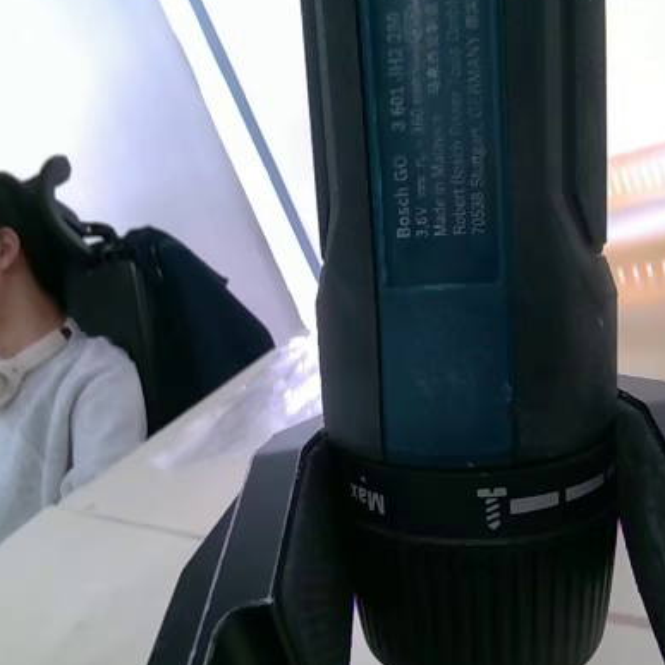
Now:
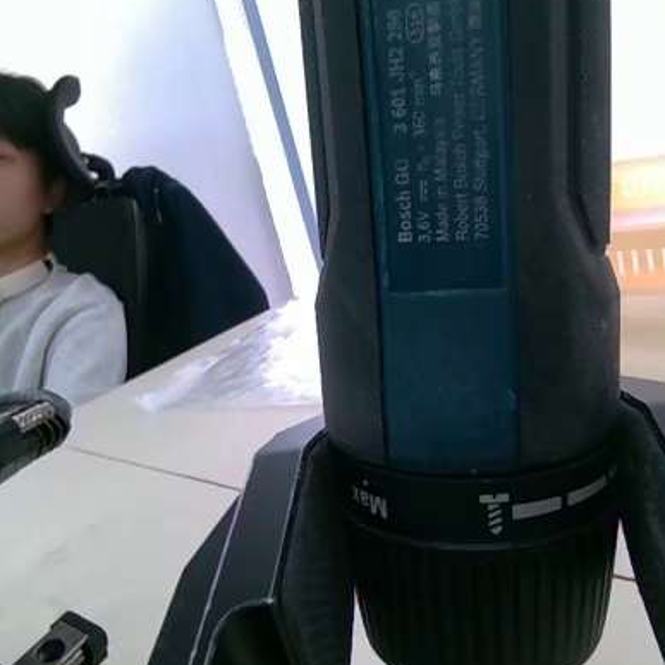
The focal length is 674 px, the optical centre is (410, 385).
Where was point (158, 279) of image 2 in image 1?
[167, 334]
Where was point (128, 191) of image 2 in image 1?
[126, 254]
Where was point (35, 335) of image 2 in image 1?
[58, 404]
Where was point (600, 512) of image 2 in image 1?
on the gripper
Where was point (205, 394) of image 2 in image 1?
[213, 448]
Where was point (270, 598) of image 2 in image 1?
on the gripper
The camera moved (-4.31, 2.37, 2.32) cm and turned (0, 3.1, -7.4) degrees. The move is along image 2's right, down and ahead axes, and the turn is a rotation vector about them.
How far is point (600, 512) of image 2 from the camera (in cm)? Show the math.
Match in image 1: it moves with the camera, so can't triangulate
Depth by eye ≈ 8.2 cm
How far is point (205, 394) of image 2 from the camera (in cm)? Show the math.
Match in image 1: (213, 448)
Lens distortion: small
Without the rotation = (213, 448) rotated by (0, -3.1, 7.4) degrees = (166, 420)
Disparity in x = 166 − 205 = -39 px
Pixels from centre = 166 − 410 = -244 px
Depth = (focal length × move right − pixels from centre × move ahead) ÷ disparity = (674 × (-4.31) − (-244) × 2.32) ÷ (-39) = (-2904.94 − (-566.08)) ÷ (-39) = -2338.86 ÷ (-39) = 60.0 cm
